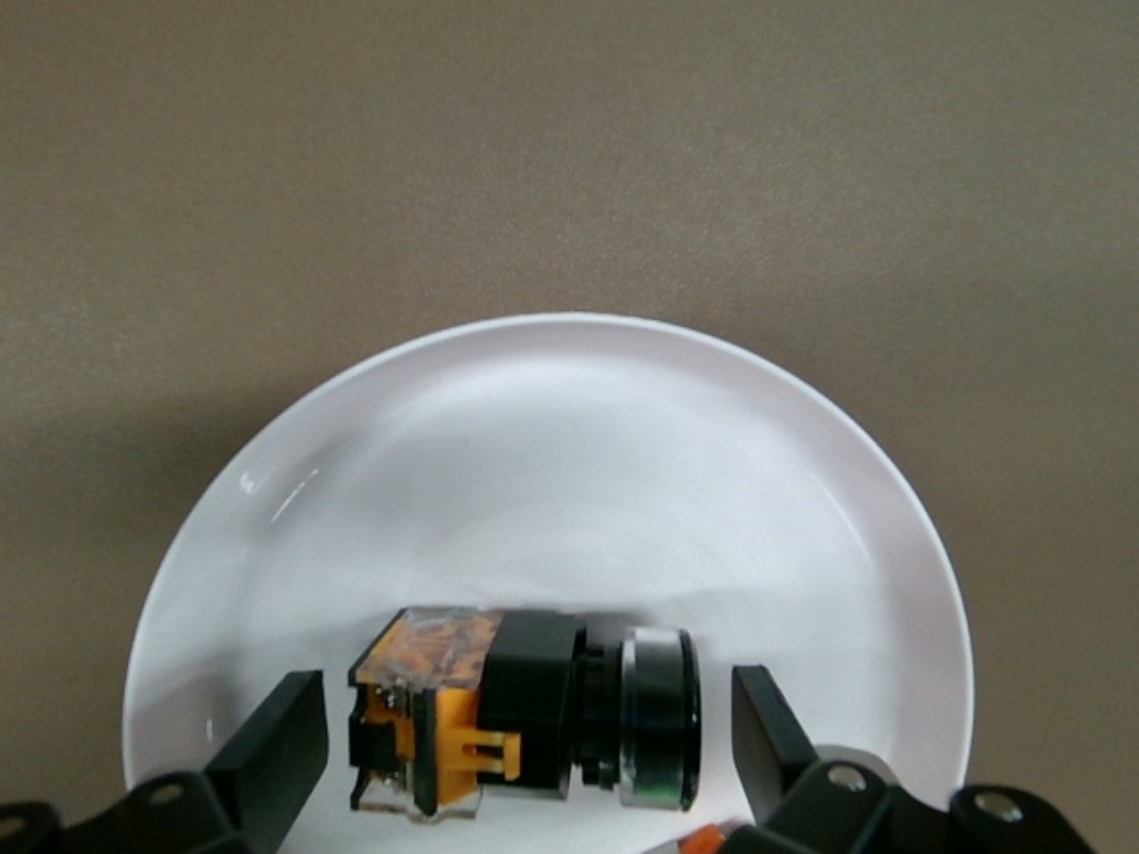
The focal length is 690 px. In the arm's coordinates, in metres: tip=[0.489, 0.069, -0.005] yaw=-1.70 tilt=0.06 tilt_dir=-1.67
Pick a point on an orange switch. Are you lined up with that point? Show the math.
Orange switch: pixel (518, 710)
Spot straight below the gripper: (528, 680)
Offset right in the image: about -0.001 m
Offset up in the image: about 0.011 m, ignoring height (the point only appears below the landing spot because of the viewpoint)
Image right, in the arm's axes = (cos(yaw), sin(yaw)) = (cos(-1.70), sin(-1.70)) = (-0.129, -0.992)
Image up, in the arm's axes = (-sin(yaw), cos(yaw)) = (0.992, -0.129)
Move = offset right * image right + offset up * image up = -0.001 * (-0.129, -0.992) + 0.011 * (0.992, -0.129) = (0.011, 0.000) m
New position = tip + move = (0.489, 0.069) + (0.011, 0.000) = (0.500, 0.069) m
Distance to move = sqrt(0.011^2 + 0.000^2) = 0.011 m
Lined up (within 0.02 m)? 0.011 < 0.02, so yes
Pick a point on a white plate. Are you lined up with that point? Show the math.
White plate: pixel (533, 463)
Spot straight below the gripper: (528, 680)
Offset right in the image: about 0.002 m
Offset up in the image: about 0.053 m
Image right, in the arm's axes = (cos(yaw), sin(yaw)) = (cos(-1.70), sin(-1.70)) = (-0.129, -0.992)
Image up, in the arm's axes = (-sin(yaw), cos(yaw)) = (0.992, -0.129)
Move = offset right * image right + offset up * image up = 0.002 * (-0.129, -0.992) + 0.053 * (0.992, -0.129) = (0.052, -0.009) m
New position = tip + move = (0.489, 0.069) + (0.052, -0.009) = (0.541, 0.060) m
Distance to move = sqrt(0.052^2 + (-0.009)^2) = 0.053 m
Lined up (within 0.02 m)? 0.053 >= 0.02, so no
